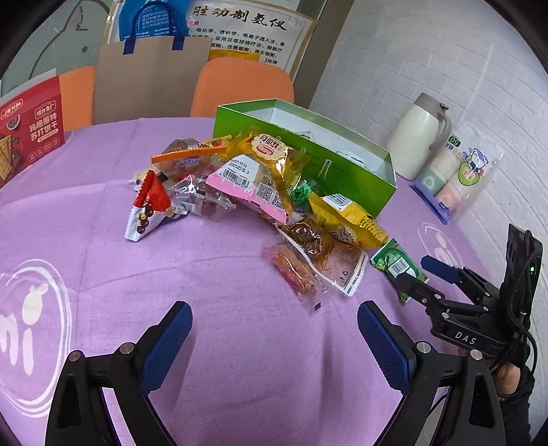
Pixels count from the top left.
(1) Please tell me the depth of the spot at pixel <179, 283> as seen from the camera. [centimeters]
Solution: 15.1cm
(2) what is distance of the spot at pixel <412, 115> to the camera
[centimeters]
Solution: 43.8cm
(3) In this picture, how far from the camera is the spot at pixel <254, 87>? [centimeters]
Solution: 63.0cm
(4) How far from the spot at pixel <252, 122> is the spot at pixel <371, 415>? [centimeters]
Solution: 35.3cm
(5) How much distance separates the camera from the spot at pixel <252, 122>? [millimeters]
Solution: 273mm
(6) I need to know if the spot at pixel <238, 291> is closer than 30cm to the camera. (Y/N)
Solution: Y
